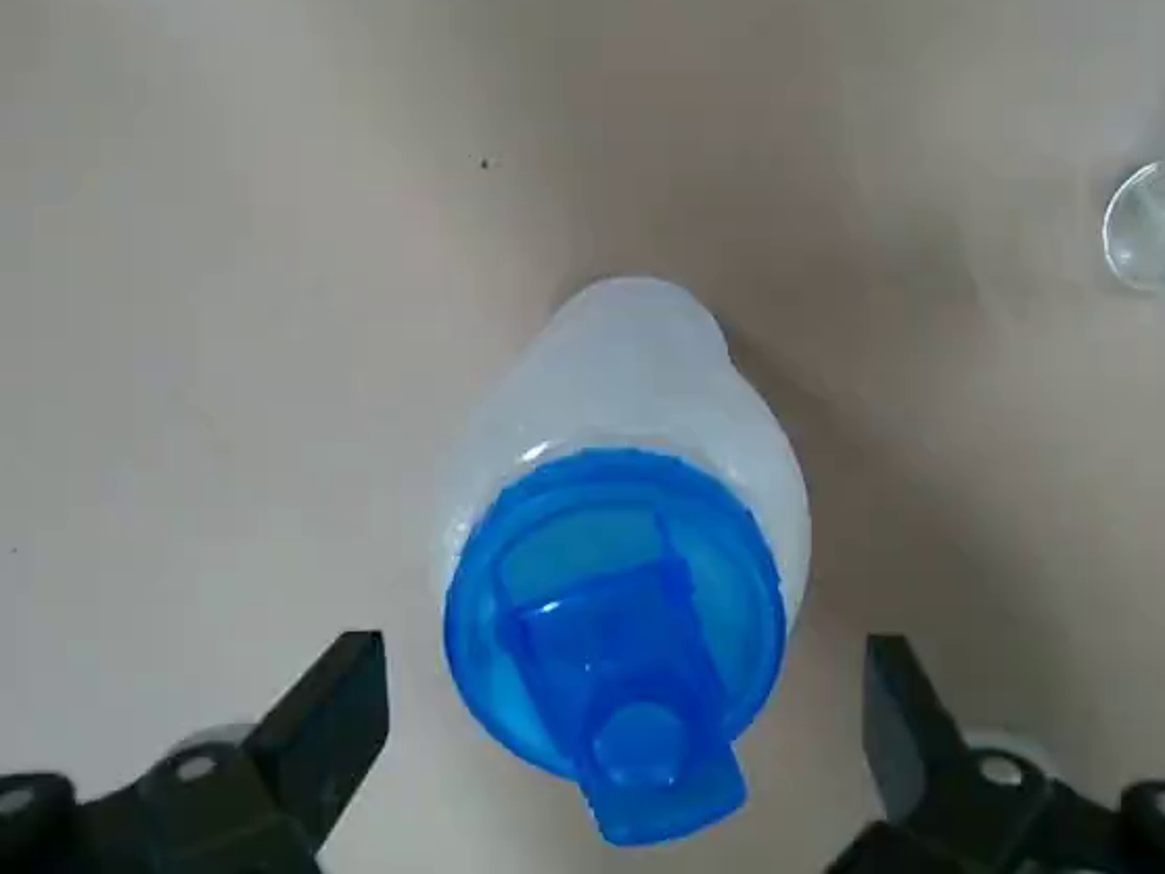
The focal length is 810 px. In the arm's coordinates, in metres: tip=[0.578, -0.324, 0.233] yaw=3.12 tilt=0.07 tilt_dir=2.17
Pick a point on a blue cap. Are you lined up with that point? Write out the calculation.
Blue cap: pixel (611, 630)
Going straight down, the gripper lands at: (630, 646)
Gap right in the picture ≈ -0.002 m
Gap up in the picture ≈ 0.013 m
Picture right, in the arm's axes = (cos(yaw), sin(yaw)) = (cos(3.12), sin(3.12)) = (-1.000, 0.022)
Picture up, in the arm's axes = (-sin(yaw), cos(yaw)) = (-0.022, -1.000)
Move = gap right · picture right + gap up · picture up = -0.002 · (-1.000, 0.022) + 0.013 · (-0.022, -1.000) = (0.002, -0.013) m
Target = tip + move = (0.578, -0.324) + (0.002, -0.013) = (0.580, -0.337) m
Distance to move = √(0.002² + (-0.013)²) = 0.013 m
Lined up (within 0.02 m)? 0.013 < 0.02, so yes
